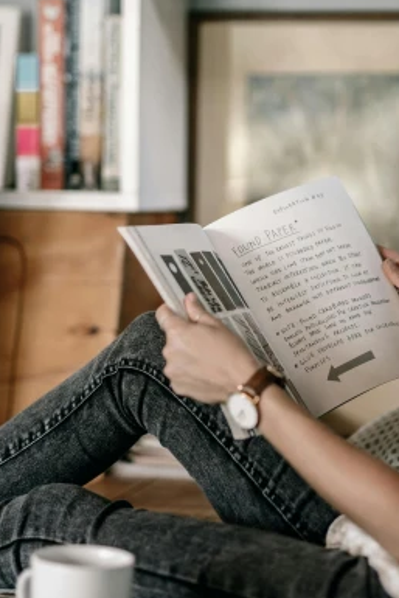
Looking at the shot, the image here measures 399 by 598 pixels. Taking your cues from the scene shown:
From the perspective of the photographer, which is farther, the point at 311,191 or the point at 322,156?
the point at 322,156

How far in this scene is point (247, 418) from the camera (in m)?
1.12

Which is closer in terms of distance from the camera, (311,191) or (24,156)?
(311,191)

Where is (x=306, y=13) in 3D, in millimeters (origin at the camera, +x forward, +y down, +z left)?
(2093, -445, -167)

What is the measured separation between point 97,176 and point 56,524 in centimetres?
85

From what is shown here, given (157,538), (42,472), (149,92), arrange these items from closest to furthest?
(157,538) → (42,472) → (149,92)

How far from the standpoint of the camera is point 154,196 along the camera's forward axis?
6.59ft

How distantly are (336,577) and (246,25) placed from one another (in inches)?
47.9

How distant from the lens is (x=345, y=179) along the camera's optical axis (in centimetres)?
207

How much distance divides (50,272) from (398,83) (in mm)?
601

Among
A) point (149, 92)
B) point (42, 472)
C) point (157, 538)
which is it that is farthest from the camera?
point (149, 92)

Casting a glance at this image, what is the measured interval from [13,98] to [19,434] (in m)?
0.82

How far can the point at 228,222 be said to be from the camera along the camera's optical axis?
1.27m

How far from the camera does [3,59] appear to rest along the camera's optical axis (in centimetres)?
213

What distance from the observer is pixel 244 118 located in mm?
2119

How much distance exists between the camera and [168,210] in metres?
2.10

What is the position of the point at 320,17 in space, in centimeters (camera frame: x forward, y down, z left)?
(208, -44, -19)

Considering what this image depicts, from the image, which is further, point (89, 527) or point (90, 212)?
point (90, 212)

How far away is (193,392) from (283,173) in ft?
3.19

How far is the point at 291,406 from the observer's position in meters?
1.11

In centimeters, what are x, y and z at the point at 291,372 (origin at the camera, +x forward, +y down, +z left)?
(126, 7, -9)

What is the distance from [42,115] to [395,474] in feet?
3.69

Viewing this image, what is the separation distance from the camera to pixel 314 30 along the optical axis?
82.1 inches
